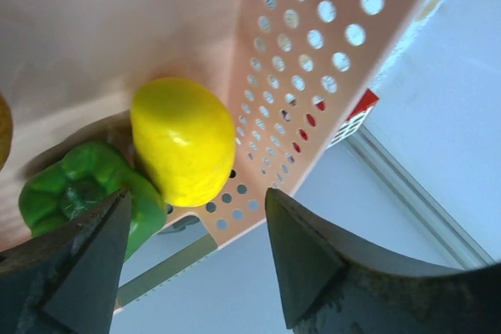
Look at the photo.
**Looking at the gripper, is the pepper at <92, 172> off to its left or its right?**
left

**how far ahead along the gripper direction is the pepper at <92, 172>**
approximately 3.1 cm

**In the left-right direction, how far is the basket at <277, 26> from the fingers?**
right: 3.9 cm

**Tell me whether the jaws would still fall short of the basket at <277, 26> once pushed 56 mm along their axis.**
yep

